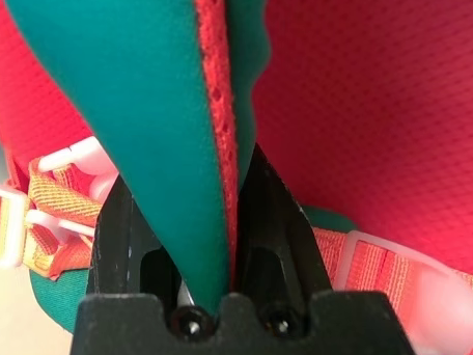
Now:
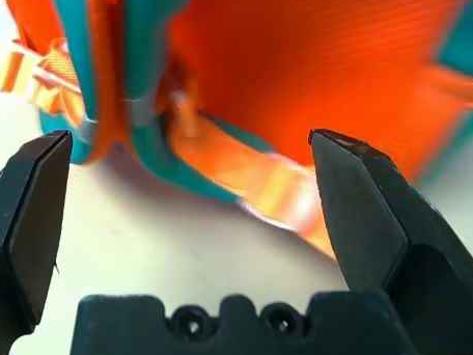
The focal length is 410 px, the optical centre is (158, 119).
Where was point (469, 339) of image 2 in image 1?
on the gripper
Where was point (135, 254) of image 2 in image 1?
out of view
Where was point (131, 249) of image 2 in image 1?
out of view
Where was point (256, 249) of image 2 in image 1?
out of view
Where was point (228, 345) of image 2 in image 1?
on the gripper
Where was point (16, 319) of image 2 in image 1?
on the gripper
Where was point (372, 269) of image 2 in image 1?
on the gripper
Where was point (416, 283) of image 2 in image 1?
on the gripper
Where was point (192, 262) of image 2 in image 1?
out of view
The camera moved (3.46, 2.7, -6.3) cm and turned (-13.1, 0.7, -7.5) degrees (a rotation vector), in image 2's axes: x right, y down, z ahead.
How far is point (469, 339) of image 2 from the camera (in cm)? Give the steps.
Same point in image 1: it moves with the camera, so can't triangulate
Depth by eye ≈ 6.7 cm
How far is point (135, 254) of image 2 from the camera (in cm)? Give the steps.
Same point in image 1: out of view, so can't triangulate
Depth by eye ≈ 24.7 cm
